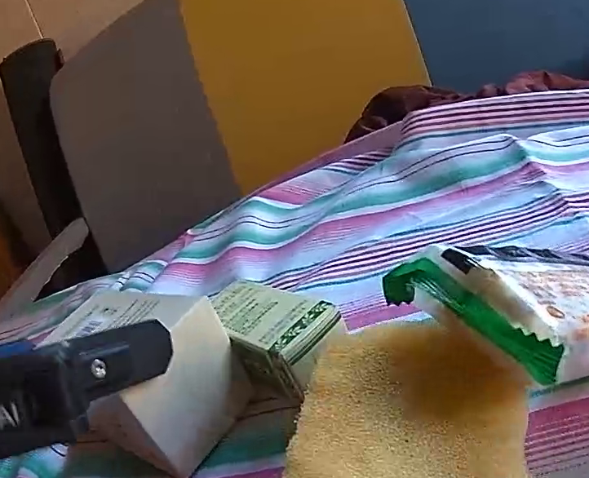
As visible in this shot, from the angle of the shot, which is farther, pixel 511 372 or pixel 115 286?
pixel 115 286

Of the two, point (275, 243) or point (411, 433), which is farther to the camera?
point (275, 243)

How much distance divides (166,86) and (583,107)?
768 millimetres

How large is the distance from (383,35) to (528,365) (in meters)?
0.796

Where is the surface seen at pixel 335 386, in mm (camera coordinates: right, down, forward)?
(9, 34, 113)

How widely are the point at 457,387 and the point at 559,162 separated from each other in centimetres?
22.7

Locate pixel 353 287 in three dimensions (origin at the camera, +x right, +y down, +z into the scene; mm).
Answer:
(29, 24, 244)

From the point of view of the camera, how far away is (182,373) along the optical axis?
0.176 meters

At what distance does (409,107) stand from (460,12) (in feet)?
1.043

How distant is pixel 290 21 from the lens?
2.699 feet

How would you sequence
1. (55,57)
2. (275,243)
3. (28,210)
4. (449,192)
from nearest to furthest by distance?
1. (449,192)
2. (275,243)
3. (55,57)
4. (28,210)

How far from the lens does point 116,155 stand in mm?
985

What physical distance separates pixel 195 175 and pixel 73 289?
1.638 feet

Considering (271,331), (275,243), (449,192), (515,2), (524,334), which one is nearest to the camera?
(524,334)

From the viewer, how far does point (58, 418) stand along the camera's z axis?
0.291 feet

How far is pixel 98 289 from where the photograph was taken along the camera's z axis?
42.9cm

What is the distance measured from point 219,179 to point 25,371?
33.94 inches

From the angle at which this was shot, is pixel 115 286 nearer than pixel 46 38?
Yes

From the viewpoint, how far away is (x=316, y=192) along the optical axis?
1.262 ft

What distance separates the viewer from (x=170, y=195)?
3.198ft

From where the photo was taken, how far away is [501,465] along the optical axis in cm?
8.2

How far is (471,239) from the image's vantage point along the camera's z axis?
240 millimetres

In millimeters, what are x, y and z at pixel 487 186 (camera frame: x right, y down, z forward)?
(110, -34, 279)
